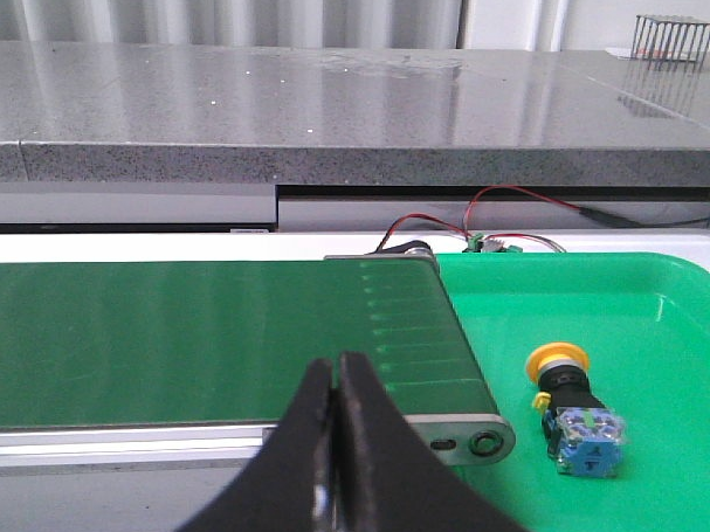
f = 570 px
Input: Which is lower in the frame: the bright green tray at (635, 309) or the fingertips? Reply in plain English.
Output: In the frame, the fingertips appear lower than the bright green tray at (635, 309).
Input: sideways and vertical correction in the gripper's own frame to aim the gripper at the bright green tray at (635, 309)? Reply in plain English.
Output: The sideways and vertical offset from the gripper's axis to the bright green tray at (635, 309) is 22.8 cm to the right and 12.8 cm down.
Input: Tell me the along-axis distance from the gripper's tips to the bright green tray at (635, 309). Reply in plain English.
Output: Along the tool axis, the bright green tray at (635, 309) sits beyond the tool tip by 29.1 cm.
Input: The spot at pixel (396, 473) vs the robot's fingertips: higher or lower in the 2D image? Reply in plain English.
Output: In the 2D image, the spot at pixel (396, 473) appears lower than the robot's fingertips.
